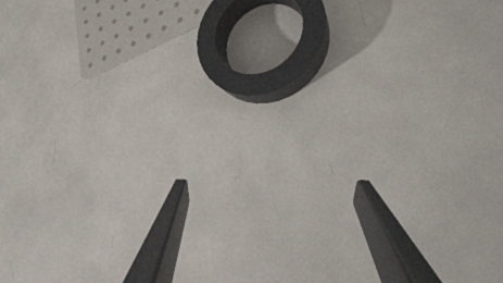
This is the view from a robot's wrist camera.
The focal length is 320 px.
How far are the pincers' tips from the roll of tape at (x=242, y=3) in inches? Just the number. 7.4
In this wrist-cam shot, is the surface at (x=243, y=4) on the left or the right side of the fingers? left
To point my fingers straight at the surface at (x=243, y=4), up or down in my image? up
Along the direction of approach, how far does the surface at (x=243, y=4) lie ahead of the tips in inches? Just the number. 7.1
